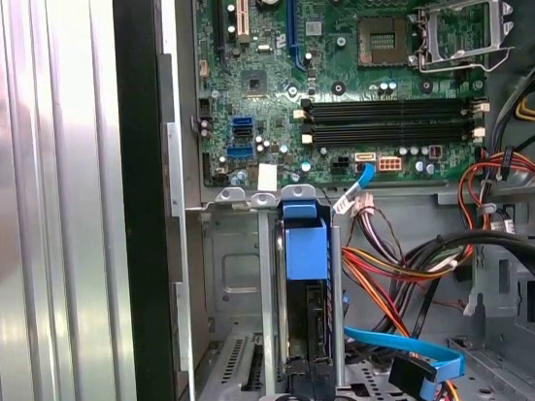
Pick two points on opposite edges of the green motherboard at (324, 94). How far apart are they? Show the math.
True size ≈ 24.6 cm
Edges: (198, 94), (484, 94)
Size in the image = 484 − 198 = 286 px
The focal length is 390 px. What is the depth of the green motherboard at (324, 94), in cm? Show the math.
Depth = focal length × true size ÷ size in the image = 390 × 24.6 ÷ 286 = 33.5 cm
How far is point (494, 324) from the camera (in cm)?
32.8
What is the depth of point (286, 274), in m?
0.20
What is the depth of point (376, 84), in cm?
32.7
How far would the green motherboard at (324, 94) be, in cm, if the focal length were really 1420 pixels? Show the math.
Depth = focal length × true size ÷ size in the image = 1420 × 24.6 ÷ 286 = 122.1 cm
